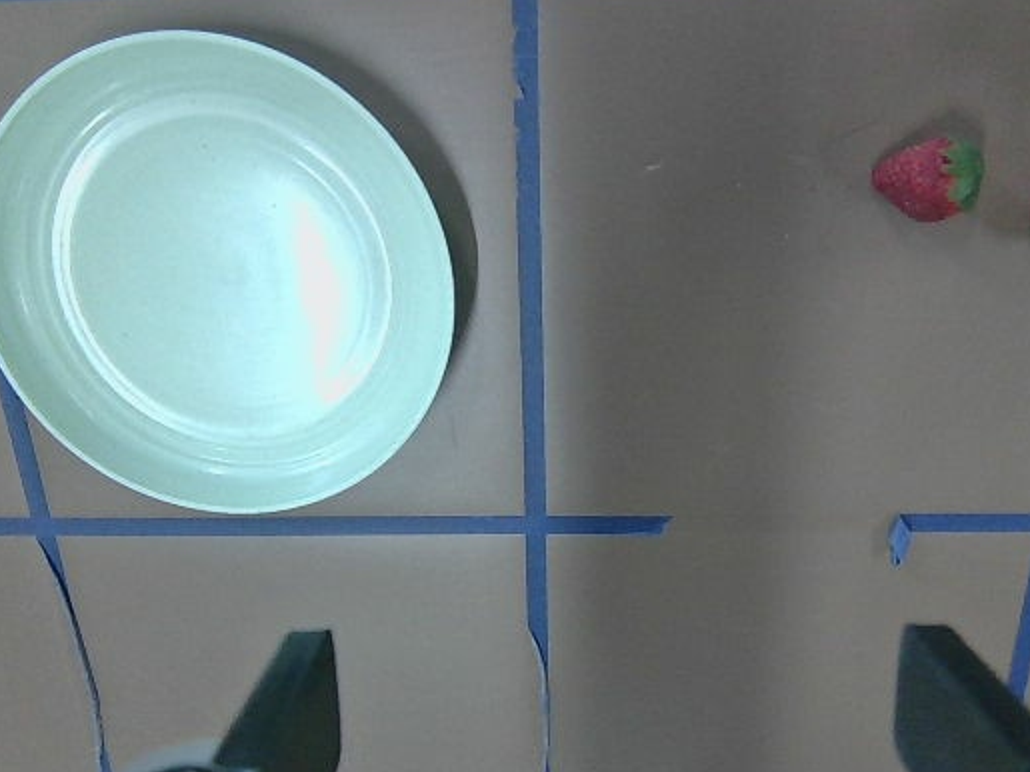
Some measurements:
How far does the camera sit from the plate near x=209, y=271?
395 mm

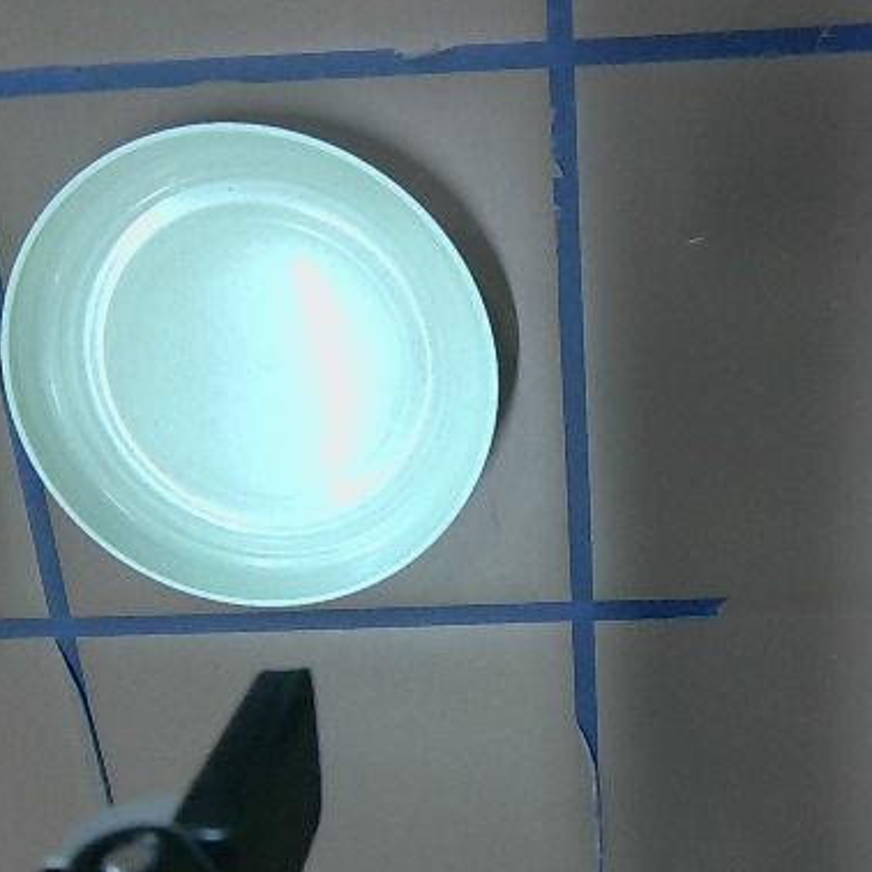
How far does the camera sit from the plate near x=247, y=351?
446 mm

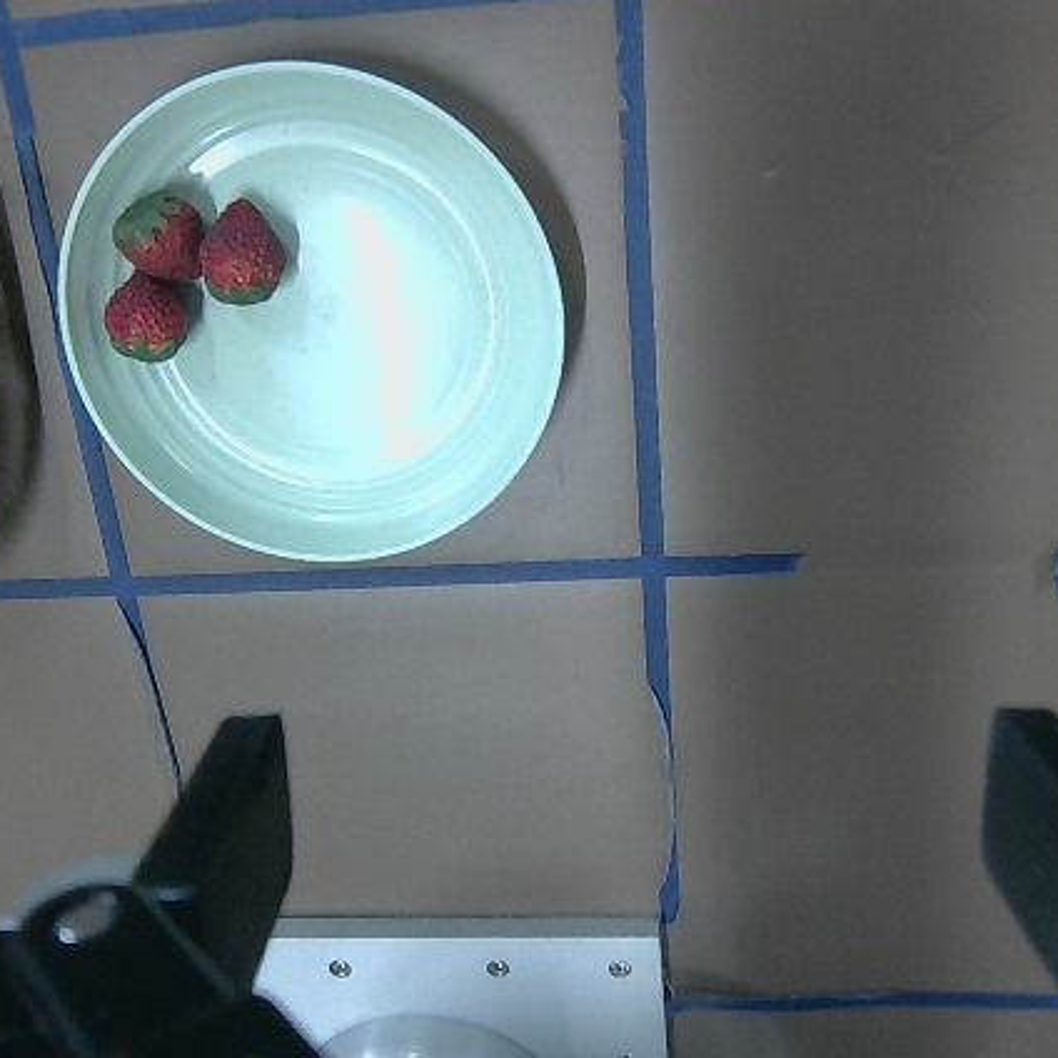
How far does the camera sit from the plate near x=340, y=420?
481 mm

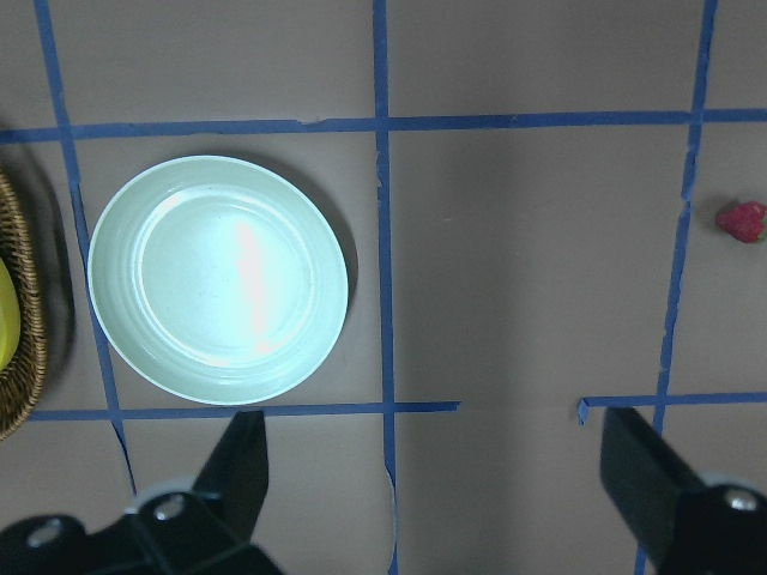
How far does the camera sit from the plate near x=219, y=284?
451 mm

